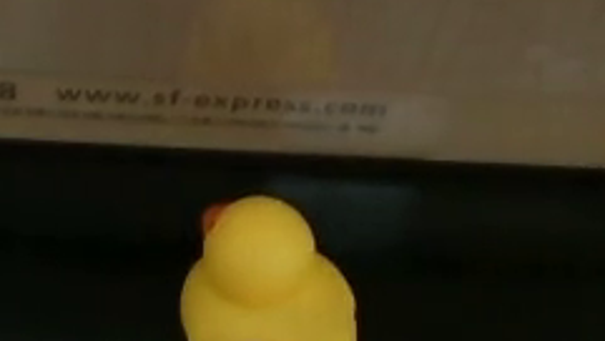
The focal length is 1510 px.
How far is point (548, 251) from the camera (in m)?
0.458
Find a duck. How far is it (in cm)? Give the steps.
Position in the image: (264, 292)
Opposite edges: (188, 280), (353, 296)
Apparent size = √((353 - 188)² + (296 - 280)²) = 166 px
Physical size ≈ 4.7 cm
Depth = focal length × physical size / apparent size = 1510 × 4.7 / 166 = 42.8 cm
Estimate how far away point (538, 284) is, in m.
0.452
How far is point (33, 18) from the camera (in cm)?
40.8
